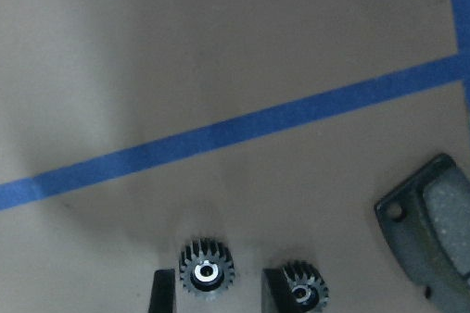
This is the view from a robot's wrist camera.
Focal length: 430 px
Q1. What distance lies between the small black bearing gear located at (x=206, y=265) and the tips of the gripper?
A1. roughly 0.013 metres

